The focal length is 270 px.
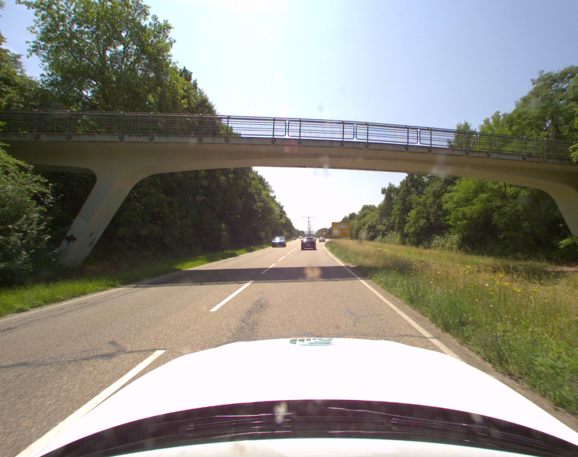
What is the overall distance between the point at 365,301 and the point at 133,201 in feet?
54.5

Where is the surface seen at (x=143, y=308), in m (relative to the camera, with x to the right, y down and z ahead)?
(-3.11, 1.71, 5.99)

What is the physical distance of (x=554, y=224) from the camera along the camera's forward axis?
21147mm

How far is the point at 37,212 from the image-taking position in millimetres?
9831

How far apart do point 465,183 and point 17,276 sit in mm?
30176

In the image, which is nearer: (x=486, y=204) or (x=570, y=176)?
(x=570, y=176)

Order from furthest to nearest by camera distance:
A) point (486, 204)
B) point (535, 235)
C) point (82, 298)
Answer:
point (486, 204), point (535, 235), point (82, 298)

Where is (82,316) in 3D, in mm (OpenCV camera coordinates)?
(-4065, 1729, 5591)

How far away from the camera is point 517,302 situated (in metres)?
4.97

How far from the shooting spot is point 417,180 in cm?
4658

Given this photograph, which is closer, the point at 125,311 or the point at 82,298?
the point at 125,311

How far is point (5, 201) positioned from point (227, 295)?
8031 millimetres

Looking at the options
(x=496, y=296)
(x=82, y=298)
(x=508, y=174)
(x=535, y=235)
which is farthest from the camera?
(x=535, y=235)

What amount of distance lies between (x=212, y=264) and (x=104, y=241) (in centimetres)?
668

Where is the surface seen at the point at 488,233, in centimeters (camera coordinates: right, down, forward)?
(2092, 57, 2671)

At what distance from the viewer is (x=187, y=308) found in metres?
5.88

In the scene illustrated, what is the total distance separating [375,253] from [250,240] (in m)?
35.0

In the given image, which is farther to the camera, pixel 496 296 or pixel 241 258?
pixel 241 258

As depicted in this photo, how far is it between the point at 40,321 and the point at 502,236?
101 feet

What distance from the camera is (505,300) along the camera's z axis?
5254mm

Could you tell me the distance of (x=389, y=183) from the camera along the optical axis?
6789cm

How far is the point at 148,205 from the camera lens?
18.1m

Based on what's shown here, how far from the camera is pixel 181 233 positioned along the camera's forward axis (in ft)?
76.7
